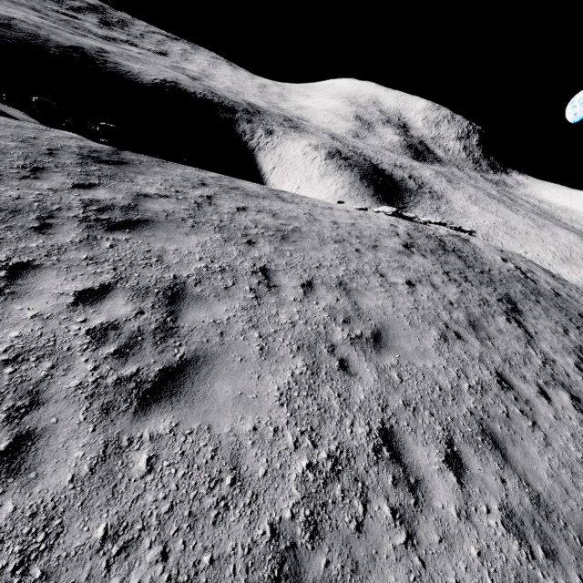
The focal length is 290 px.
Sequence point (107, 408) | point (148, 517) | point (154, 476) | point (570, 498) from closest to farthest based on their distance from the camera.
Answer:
1. point (148, 517)
2. point (154, 476)
3. point (107, 408)
4. point (570, 498)

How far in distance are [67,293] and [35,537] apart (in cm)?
298

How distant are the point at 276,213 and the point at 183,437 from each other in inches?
324

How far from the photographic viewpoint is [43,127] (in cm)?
1046

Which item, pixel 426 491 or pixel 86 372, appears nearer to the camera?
pixel 86 372

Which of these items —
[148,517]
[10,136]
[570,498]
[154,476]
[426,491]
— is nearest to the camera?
[148,517]

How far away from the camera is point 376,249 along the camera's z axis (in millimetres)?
10875

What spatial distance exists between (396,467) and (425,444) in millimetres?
754

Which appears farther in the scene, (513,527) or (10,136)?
(10,136)

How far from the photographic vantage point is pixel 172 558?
7.82ft

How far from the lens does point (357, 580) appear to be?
8.82ft

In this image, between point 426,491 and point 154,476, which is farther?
point 426,491

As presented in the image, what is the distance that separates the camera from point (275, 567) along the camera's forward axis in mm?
2564

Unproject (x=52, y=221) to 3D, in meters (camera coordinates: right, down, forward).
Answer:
(-4.44, -1.29, 5.41)

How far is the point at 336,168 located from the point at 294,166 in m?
11.4

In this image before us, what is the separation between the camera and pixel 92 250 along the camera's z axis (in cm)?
514

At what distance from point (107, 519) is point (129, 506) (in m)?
0.17

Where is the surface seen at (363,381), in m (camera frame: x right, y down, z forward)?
(1.21, 1.50, 4.86)

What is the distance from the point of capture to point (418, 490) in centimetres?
362

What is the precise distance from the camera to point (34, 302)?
3875 mm

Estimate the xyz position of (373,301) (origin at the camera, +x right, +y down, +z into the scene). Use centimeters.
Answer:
(204, 26, 730)

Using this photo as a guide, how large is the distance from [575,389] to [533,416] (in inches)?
109

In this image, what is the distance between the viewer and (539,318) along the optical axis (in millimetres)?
10891
